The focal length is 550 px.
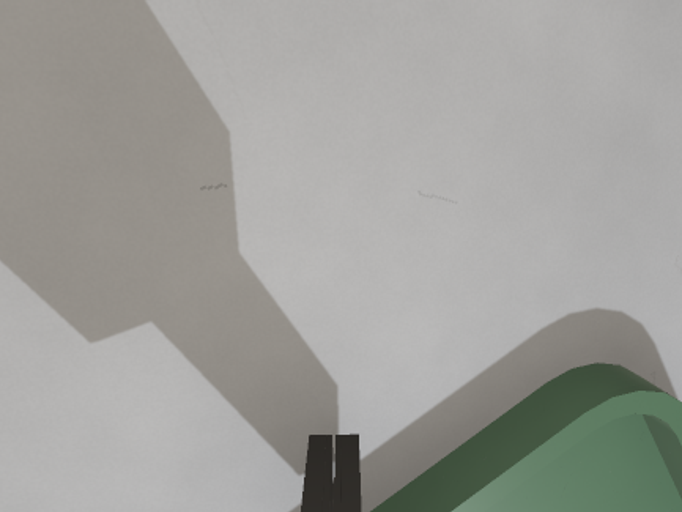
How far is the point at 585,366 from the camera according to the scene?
0.162 metres

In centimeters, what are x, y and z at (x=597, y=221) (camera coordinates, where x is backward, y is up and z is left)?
(-15.0, 0.9, -7.1)

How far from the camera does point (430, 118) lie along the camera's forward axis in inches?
5.19

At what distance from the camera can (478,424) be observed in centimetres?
15.8

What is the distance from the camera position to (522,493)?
16.6 centimetres

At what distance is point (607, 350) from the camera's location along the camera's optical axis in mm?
163

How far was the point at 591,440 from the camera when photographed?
167 millimetres

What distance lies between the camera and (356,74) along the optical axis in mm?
125

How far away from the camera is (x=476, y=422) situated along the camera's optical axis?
158 millimetres

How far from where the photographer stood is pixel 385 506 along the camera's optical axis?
156 mm

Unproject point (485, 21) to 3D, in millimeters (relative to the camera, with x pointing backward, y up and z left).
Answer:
(-129, 54, -34)
